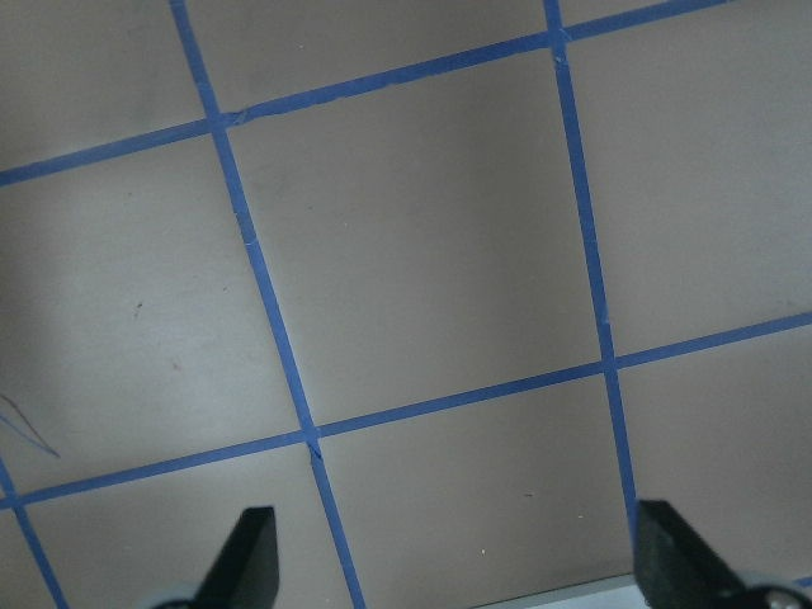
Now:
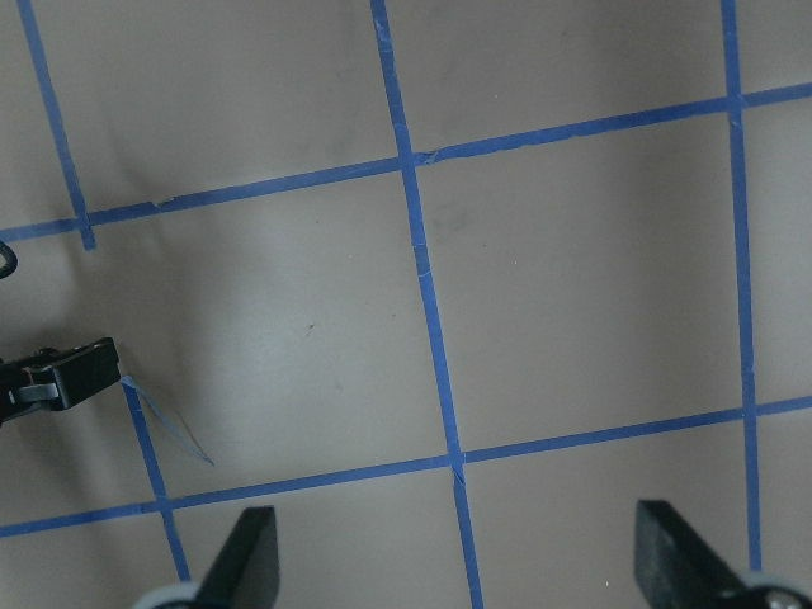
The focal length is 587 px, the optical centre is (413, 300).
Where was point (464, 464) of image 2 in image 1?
[320, 439]
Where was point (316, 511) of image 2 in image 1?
[172, 498]
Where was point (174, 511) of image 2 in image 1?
[26, 507]
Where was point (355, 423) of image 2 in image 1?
[200, 404]
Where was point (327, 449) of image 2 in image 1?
[174, 434]
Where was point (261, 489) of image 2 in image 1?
[112, 478]
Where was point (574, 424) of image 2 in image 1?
[428, 389]
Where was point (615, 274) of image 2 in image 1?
[452, 230]
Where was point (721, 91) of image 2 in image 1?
[541, 26]
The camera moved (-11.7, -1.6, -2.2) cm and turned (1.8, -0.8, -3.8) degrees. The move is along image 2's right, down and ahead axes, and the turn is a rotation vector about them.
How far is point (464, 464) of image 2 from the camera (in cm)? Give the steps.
Match in image 1: (320, 439)
Lens distortion: small
Corrected for the turn = (320, 439) rotated by (-1.8, 0.8, 3.8) degrees = (318, 452)
Disparity in x = 318 − 464 = -146 px
Pixels from centre = 318 − 413 = -95 px
Depth = (focal length × move right − pixels from centre × move ahead) / disparity = (587 × (-11.7) − (-95) × (-2.2)) / (-146) = (-6867.9 − 209) / (-146) = -7076.9 / (-146) = 48.5 cm
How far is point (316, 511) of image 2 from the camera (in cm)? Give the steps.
Match in image 1: (172, 498)
Lens distortion: small
Corrected for the turn = (172, 498) rotated by (-1.8, 0.8, 3.8) degrees = (166, 501)
Disparity in x = 166 − 316 = -150 px
Pixels from centre = 166 − 413 = -247 px
Depth = (focal length × move right − pixels from centre × move ahead) / disparity = (587 × (-11.7) − (-247) × (-2.2)) / (-150) = (-6867.9 − 543.4) / (-150) = -7411.3 / (-150) = 49.4 cm
